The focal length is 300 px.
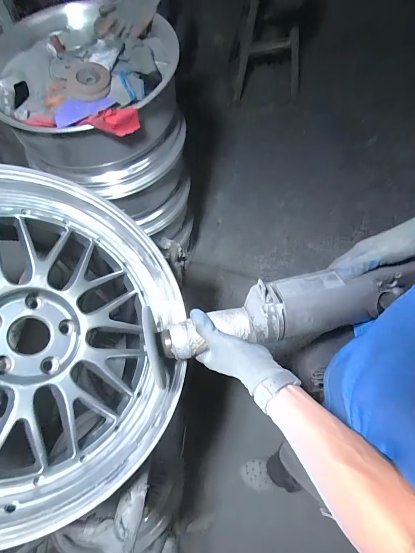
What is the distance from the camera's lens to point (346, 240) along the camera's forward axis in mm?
1390

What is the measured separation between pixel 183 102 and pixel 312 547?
208.9 cm

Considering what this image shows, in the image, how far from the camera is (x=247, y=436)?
122.9 centimetres

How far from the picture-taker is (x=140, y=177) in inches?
33.46

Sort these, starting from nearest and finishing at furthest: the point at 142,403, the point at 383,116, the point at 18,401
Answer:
the point at 18,401, the point at 142,403, the point at 383,116

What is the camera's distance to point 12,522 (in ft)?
1.12

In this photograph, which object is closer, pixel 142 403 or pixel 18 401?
pixel 18 401

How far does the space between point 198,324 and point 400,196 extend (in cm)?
155.6

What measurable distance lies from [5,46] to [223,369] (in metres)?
0.98

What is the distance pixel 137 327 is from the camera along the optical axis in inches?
21.68

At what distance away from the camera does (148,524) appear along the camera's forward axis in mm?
828

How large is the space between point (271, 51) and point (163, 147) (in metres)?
1.19

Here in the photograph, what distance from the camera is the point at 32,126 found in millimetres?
661

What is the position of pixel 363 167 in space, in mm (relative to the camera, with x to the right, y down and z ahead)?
(850, -590, 1718)

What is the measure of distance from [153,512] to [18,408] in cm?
69.3

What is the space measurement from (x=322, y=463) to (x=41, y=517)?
0.36m

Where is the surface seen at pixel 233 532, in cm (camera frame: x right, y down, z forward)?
(9.0, 91.7, 101.3)

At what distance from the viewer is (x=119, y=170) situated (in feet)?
2.68

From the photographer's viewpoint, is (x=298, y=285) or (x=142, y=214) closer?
(x=298, y=285)

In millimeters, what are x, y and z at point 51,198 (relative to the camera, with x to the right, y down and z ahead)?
(-269, -133, 507)

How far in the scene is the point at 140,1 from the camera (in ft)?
2.73

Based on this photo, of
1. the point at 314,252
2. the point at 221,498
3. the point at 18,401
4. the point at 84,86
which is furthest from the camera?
the point at 314,252
